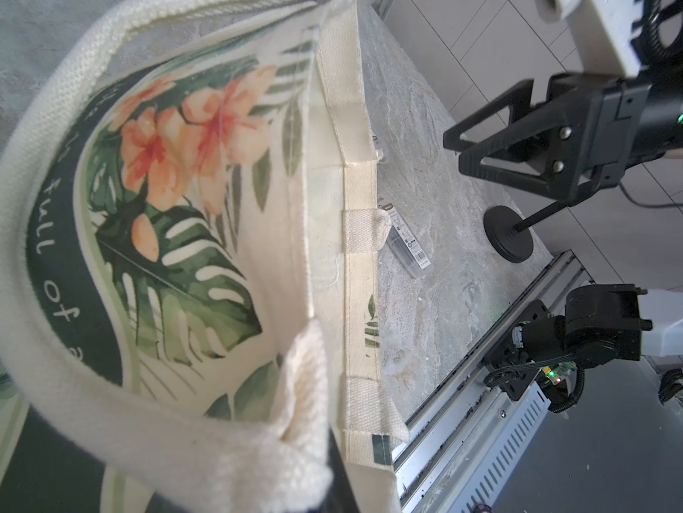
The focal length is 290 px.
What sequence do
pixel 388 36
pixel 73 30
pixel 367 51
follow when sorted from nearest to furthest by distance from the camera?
pixel 73 30 → pixel 367 51 → pixel 388 36

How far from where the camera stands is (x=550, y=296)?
58.6 centimetres

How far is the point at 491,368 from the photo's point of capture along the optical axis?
44.5 centimetres

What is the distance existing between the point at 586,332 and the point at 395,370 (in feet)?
0.797

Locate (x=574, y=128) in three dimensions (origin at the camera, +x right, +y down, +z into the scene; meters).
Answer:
(0.155, -0.080, 0.213)

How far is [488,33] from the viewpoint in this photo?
0.683m

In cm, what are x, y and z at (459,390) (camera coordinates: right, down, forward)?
(16.4, 17.8, 41.6)

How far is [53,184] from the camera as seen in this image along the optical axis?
11.1 cm

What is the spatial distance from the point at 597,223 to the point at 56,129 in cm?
85.9

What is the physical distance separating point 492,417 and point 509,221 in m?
0.356

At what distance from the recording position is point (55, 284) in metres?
0.100

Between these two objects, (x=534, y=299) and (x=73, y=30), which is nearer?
(x=73, y=30)

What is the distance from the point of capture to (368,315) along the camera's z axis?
28.3cm

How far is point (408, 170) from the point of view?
1.774 ft

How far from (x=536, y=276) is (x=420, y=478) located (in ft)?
1.447

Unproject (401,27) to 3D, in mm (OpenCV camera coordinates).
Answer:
(144, -534, 754)

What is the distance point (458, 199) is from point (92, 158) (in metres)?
0.571

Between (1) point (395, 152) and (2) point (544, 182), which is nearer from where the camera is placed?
(2) point (544, 182)

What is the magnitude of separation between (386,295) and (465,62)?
61.7 centimetres

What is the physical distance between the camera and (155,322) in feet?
0.315

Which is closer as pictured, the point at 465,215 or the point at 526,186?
the point at 526,186

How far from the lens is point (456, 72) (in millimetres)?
724

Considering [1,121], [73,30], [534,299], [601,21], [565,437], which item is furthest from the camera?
[534,299]
